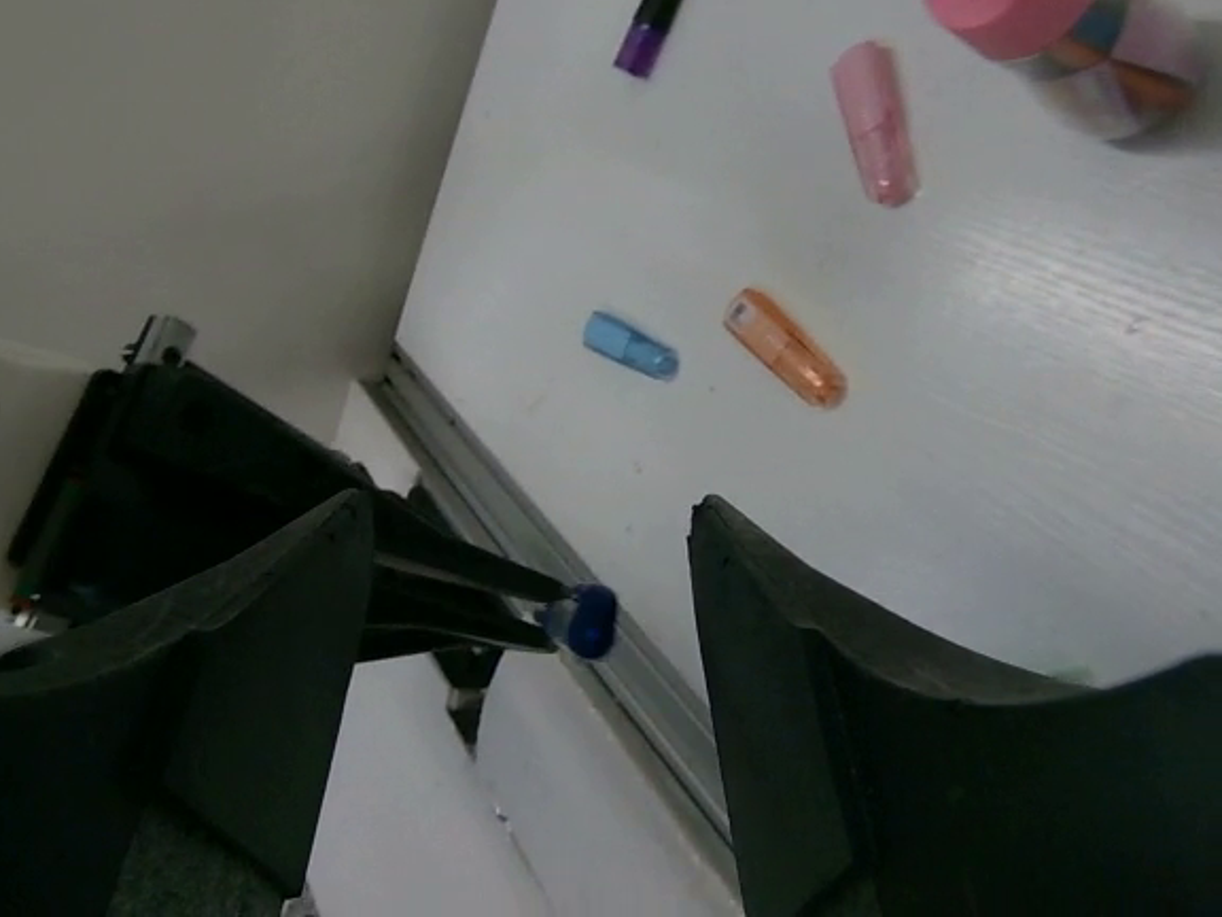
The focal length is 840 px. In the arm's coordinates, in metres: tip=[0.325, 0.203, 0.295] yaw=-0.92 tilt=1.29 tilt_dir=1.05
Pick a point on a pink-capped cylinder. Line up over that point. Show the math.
Pink-capped cylinder: at (1053, 7)
Going straight down, the gripper lands at: (1142, 547)
Gap right in the picture: about 0.037 m, after correcting for the viewing angle (in raw pixels, the point is left of the landing spot)
Gap up in the picture: about 0.156 m
Picture right, in the arm's axes = (cos(yaw), sin(yaw)) = (cos(-0.92), sin(-0.92)) = (0.606, -0.796)
Picture up, in the arm's axes = (-sin(yaw), cos(yaw)) = (0.796, 0.606)
Move = gap right * picture right + gap up * picture up = 0.037 * (0.606, -0.796) + 0.156 * (0.796, 0.606) = (0.147, 0.065) m
Target = tip + move = (0.325, 0.203) + (0.147, 0.065) = (0.472, 0.268) m
Length of the move = sqrt(0.147^2 + 0.065^2) = 0.161 m
Lined up before moving (within 0.02 m)? 0.161 >= 0.02, so no
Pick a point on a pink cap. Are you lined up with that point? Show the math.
Pink cap: at (877, 122)
Going straight down, the gripper lands at: (1142, 547)
Gap right in the picture: about -0.081 m
Gap up in the picture: about 0.206 m
Picture right, in the arm's axes = (cos(yaw), sin(yaw)) = (cos(-0.92), sin(-0.92)) = (0.606, -0.796)
Picture up, in the arm's axes = (-sin(yaw), cos(yaw)) = (0.796, 0.606)
Move = gap right * picture right + gap up * picture up = -0.081 * (0.606, -0.796) + 0.206 * (0.796, 0.606) = (0.115, 0.189) m
Target = tip + move = (0.325, 0.203) + (0.115, 0.189) = (0.440, 0.392) m
Length of the move = sqrt(0.115^2 + 0.189^2) = 0.221 m
Lined up (within 0.02 m)? 0.221 >= 0.02, so no
